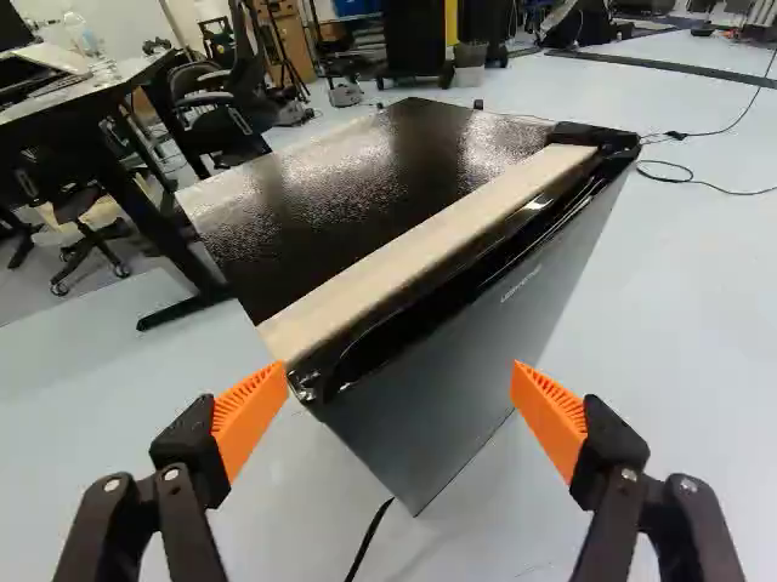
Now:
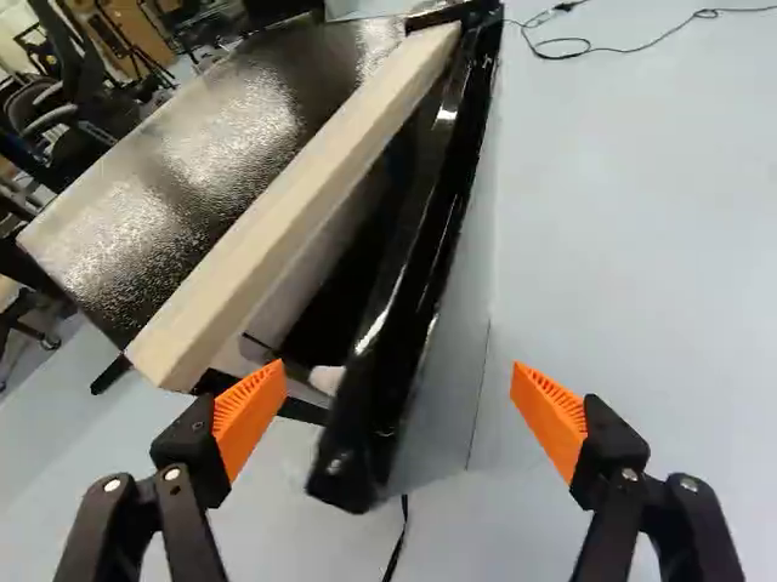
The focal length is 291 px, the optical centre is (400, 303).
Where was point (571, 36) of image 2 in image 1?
[675, 163]
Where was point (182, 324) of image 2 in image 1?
[313, 323]
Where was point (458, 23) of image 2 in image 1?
[594, 148]
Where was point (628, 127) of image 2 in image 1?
[713, 263]
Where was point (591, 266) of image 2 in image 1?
[641, 386]
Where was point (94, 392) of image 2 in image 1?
[139, 328]
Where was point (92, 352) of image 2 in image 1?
[153, 292]
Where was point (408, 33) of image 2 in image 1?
[548, 143]
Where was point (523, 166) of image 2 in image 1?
[596, 266]
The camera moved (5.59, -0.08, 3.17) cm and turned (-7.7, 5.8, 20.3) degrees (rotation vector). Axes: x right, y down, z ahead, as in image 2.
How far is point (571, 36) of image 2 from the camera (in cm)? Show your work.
Same point in image 1: (675, 163)
Lens distortion: too large to triangulate
Depth by eye ≈ 175.5 cm
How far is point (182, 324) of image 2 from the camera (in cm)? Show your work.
Same point in image 1: (313, 323)
Lens distortion: small
Without the rotation = (313, 323) rotated by (7.7, -5.8, -20.3) degrees = (287, 320)
Parallax in x = 287 - 182 = 105 px
Pixels from centre = 287 - 400 = -113 px
Depth = (focal length · move right - pixels from centre · move ahead) / parallax = (291 · 5.59 - (-113) · 3.17) / 105 = (1626.69 - (-358.21)) / 105 = 1984.9 / 105 = 18.9 cm
